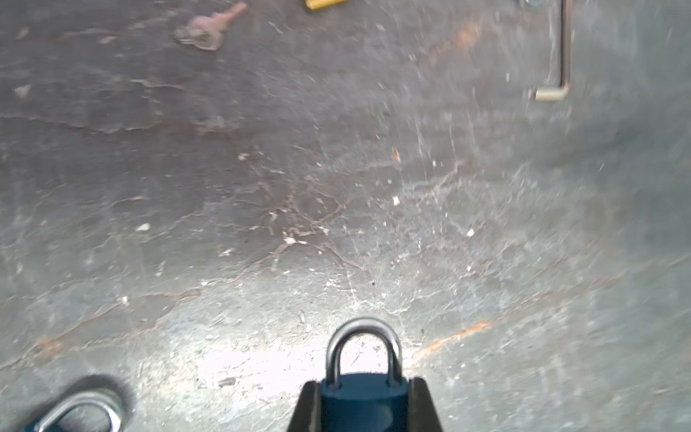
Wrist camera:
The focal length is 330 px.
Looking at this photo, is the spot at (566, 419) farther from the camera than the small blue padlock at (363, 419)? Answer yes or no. yes
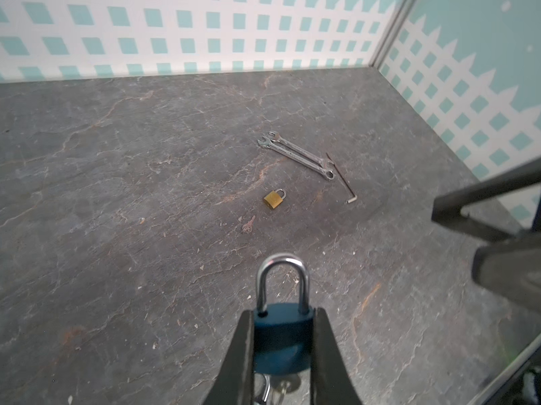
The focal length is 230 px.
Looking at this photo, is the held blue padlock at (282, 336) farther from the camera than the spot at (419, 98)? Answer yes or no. no
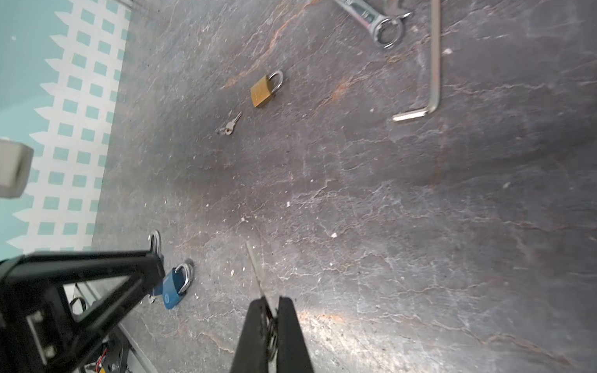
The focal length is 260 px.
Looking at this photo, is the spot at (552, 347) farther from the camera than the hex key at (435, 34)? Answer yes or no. no
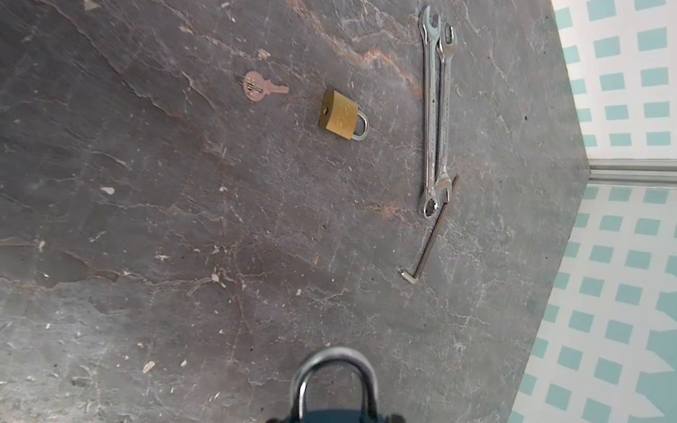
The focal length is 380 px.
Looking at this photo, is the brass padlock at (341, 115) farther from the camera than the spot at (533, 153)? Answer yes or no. no
